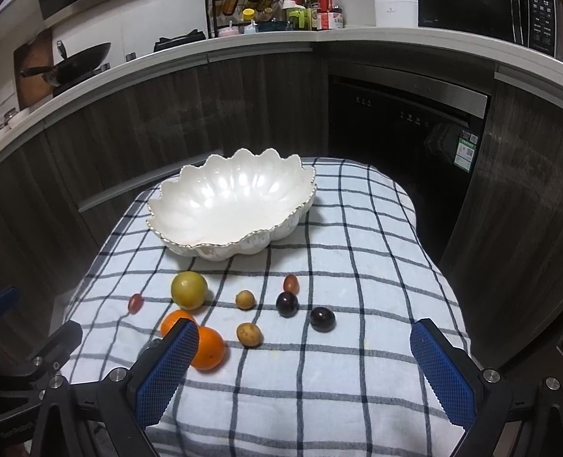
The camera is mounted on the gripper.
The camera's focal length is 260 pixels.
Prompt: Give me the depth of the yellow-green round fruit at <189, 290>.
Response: Approximately 0.288m.

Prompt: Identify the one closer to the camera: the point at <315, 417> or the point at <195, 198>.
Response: The point at <315, 417>.

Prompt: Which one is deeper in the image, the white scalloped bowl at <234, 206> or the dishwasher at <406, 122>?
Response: The dishwasher.

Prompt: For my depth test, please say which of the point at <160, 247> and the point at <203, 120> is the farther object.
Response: The point at <203, 120>.

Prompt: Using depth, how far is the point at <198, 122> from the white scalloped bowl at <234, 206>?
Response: Approximately 0.473m.

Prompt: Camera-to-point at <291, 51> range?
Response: Approximately 0.738m.

